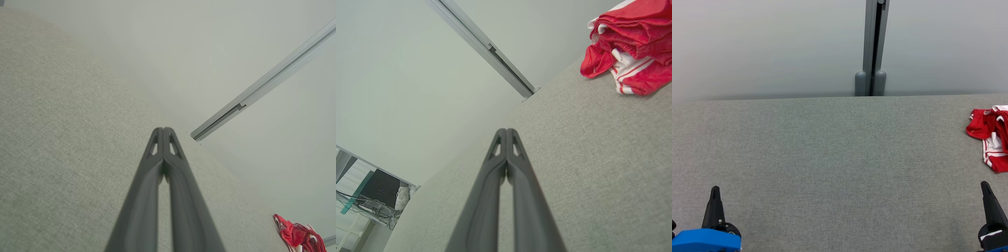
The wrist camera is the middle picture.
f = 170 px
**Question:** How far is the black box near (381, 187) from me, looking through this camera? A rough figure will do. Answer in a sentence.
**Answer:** The black box near (381, 187) has a depth from the camera of 192 centimetres.

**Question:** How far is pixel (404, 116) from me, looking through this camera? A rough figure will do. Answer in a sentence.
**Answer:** Pixel (404, 116) has a depth from the camera of 84 centimetres.

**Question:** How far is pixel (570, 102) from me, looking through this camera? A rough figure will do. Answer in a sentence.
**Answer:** Pixel (570, 102) has a depth from the camera of 29 centimetres.

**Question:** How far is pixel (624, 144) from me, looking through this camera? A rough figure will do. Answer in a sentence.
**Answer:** Pixel (624, 144) has a depth from the camera of 18 centimetres.

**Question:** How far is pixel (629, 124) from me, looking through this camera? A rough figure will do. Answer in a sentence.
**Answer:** Pixel (629, 124) has a depth from the camera of 19 centimetres.

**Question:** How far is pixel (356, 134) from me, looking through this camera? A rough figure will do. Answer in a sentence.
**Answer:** Pixel (356, 134) has a depth from the camera of 92 centimetres.

